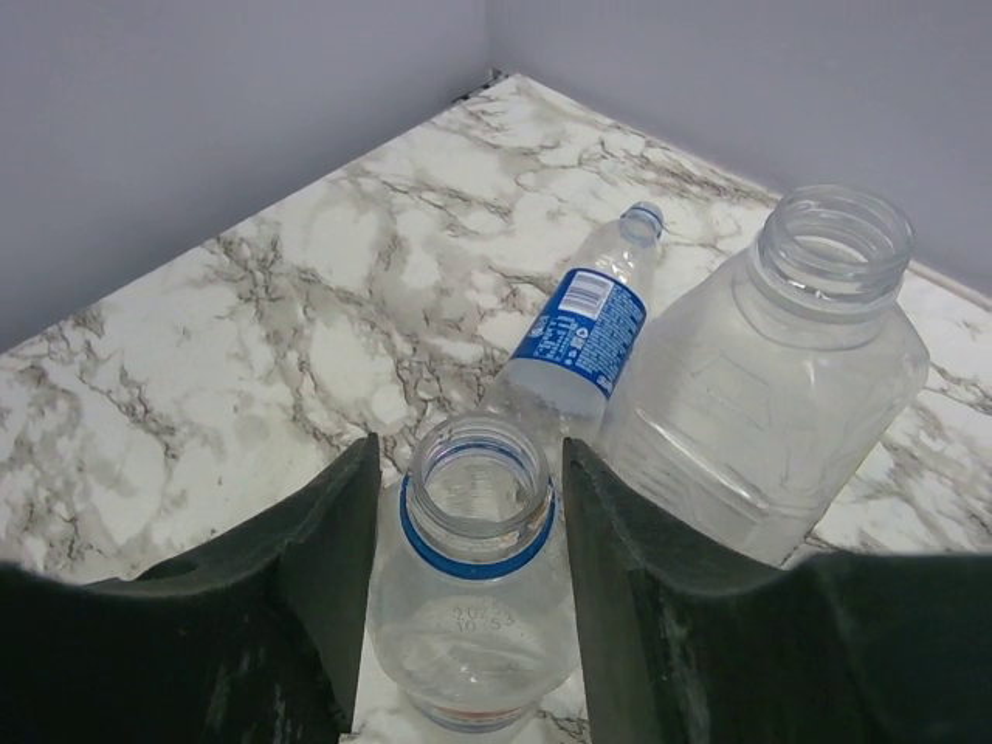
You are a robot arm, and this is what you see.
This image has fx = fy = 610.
**The gripper tips — how far from the blue cap in meters? Answer in a sentence.**
The distance separating the blue cap from the fingertips is 0.34 m.

**The gripper tips — how far from the bottle seen at (x=763, y=386) in meters? Answer in a sentence.**
The distance separating the bottle seen at (x=763, y=386) from the fingertips is 0.09 m.

